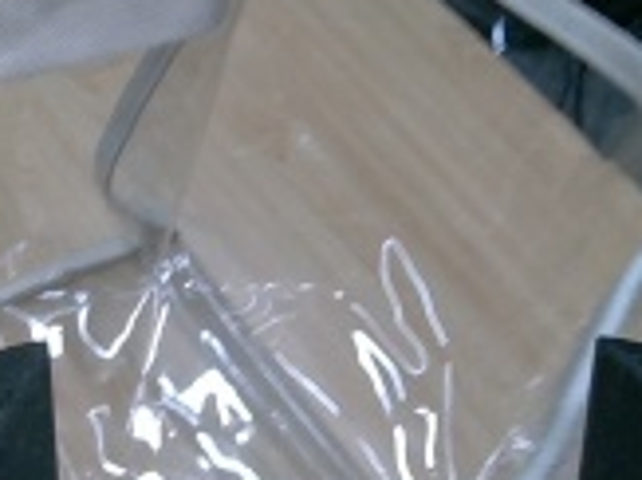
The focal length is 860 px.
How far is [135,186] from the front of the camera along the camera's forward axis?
12.49 inches

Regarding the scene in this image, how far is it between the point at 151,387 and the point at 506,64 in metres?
0.310

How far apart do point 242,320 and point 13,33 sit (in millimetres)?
158

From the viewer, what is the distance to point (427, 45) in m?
0.519

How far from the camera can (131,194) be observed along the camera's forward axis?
321mm

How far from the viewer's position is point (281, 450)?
32.2 centimetres

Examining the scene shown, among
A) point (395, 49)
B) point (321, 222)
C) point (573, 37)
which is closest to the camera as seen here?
point (573, 37)

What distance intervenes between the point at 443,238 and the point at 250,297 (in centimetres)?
10.7

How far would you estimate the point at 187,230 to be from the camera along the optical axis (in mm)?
378

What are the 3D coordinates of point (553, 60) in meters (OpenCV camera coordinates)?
(0.430, -0.330, 1.690)

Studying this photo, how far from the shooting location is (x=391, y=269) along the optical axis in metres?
0.398

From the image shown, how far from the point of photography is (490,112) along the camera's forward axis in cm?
49.5

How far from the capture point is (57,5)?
9.50 inches

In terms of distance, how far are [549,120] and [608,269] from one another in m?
0.106

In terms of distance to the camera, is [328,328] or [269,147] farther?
[269,147]

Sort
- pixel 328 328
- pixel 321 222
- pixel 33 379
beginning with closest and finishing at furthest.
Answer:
pixel 33 379 → pixel 328 328 → pixel 321 222

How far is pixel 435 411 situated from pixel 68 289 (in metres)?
0.158

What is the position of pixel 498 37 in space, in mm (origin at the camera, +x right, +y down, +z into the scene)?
(318, -364, 1643)

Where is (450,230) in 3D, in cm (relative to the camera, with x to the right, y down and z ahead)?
(6.2, -0.4, 42.5)

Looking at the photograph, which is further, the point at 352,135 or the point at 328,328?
the point at 352,135

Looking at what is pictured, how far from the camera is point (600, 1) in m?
1.582

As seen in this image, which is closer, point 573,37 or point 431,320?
point 573,37
